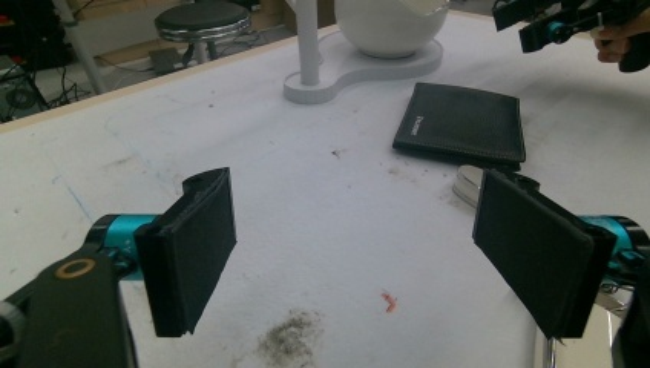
the spot at (x=219, y=305) depth estimate:
6.9 inches
the spot at (x=32, y=46)/the spot at (x=36, y=247) farther from lens:
the spot at (x=32, y=46)
the spot at (x=587, y=177) observed depth:
9.9 inches
the spot at (x=190, y=207) depth:
3.1 inches
the spot at (x=284, y=88) depth (from camera):
14.0 inches
the spot at (x=219, y=305) to the spot at (x=284, y=88) dist:
9.7 inches
